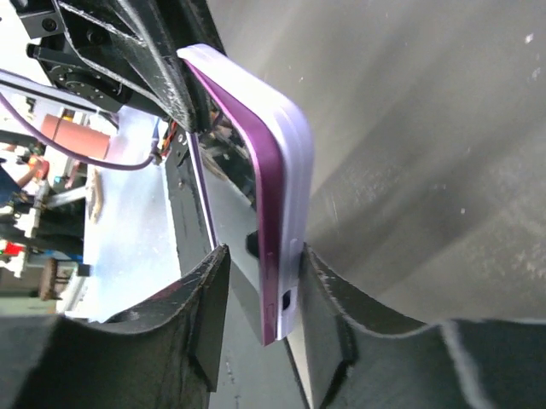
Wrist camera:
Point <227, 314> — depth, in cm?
26.2 cm

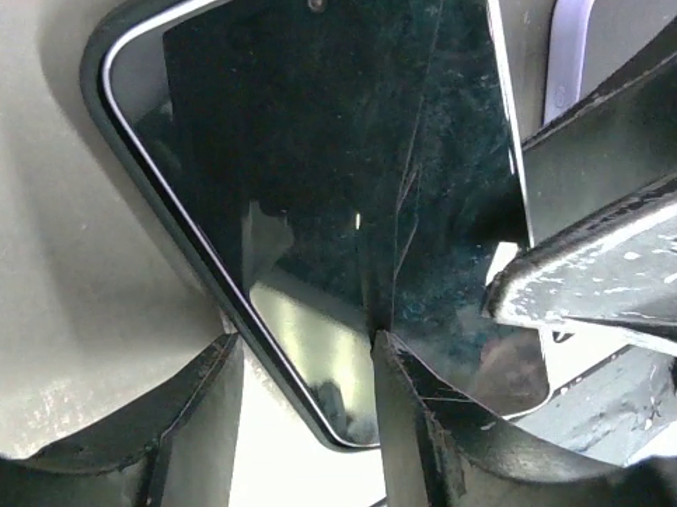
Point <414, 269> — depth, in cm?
14.6 cm

